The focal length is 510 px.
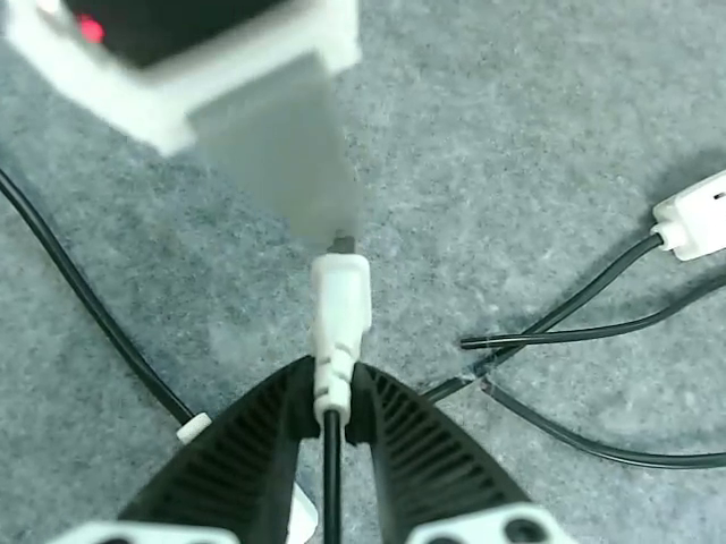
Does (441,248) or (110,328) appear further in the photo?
(441,248)

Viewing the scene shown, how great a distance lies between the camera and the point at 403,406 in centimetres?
10.7

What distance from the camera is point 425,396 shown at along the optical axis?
197 millimetres

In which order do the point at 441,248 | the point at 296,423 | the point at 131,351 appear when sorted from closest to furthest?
the point at 296,423, the point at 131,351, the point at 441,248

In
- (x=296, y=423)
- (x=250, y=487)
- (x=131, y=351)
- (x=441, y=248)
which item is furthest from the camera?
(x=441, y=248)

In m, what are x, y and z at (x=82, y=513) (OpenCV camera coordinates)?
(-0.101, 0.084, 0.177)

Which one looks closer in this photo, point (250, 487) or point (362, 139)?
point (250, 487)

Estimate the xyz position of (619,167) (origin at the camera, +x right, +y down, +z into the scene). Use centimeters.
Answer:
(11.0, -4.7, 23.1)

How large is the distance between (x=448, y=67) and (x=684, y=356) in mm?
161

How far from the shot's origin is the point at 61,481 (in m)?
0.178

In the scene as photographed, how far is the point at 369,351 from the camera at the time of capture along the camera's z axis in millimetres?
199

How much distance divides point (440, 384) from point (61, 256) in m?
0.150

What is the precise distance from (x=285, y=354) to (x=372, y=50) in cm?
13.7

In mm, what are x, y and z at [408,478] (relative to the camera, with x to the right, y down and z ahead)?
(6, 35, 88)

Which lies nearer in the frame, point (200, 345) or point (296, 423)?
point (296, 423)

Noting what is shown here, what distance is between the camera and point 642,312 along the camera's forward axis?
218mm

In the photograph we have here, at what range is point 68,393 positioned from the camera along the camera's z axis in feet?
0.604

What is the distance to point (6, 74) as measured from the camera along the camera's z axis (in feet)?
0.662

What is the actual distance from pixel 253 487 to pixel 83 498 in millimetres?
129

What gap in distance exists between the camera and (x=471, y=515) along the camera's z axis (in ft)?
0.260

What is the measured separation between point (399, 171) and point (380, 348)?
0.075m

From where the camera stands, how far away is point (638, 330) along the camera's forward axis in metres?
0.211

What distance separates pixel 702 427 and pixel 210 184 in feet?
0.735
